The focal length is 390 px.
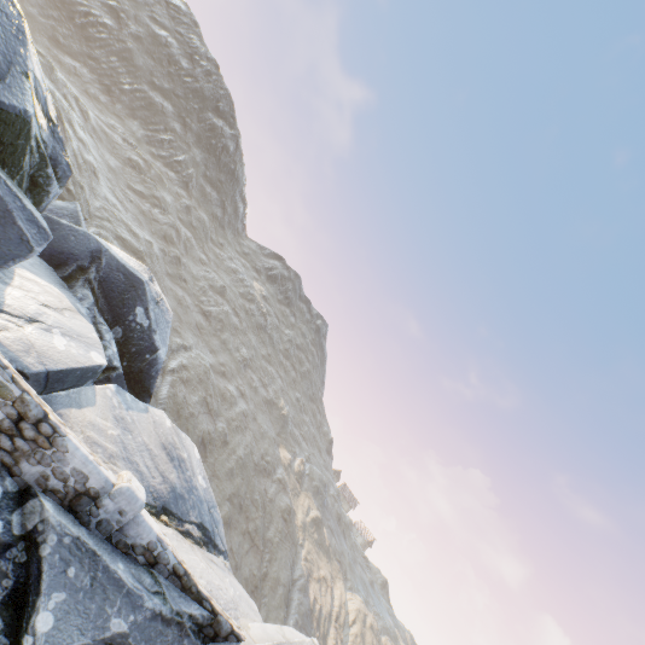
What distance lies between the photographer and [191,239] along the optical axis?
6441 cm

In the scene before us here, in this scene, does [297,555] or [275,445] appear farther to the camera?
[275,445]

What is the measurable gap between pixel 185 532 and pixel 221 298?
53873mm

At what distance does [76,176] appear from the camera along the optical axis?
96.8 ft

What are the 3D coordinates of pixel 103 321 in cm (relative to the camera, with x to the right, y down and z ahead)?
(-810, -3, 1390)

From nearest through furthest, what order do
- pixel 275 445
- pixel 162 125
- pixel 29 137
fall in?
pixel 29 137 → pixel 275 445 → pixel 162 125

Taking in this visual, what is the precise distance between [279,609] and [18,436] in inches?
1537

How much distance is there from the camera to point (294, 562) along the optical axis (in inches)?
1763

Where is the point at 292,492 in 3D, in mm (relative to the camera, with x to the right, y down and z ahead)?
(-4499, 24254, 55739)

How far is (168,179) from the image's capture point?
217 feet

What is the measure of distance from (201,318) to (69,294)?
40.5m

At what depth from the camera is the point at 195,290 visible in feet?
184

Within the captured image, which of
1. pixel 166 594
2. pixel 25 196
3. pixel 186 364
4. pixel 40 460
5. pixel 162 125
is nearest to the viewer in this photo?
pixel 40 460

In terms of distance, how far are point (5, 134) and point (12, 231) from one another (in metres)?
2.85

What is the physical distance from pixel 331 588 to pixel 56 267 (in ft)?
171

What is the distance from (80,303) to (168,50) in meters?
82.8

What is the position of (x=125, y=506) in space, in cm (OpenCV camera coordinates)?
(-384, 355, 740)

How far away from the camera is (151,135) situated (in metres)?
66.1

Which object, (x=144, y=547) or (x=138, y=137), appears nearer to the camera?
(x=144, y=547)

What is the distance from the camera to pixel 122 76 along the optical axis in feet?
205

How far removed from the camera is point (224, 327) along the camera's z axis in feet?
190

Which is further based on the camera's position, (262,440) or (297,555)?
(262,440)

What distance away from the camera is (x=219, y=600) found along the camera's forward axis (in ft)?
32.0
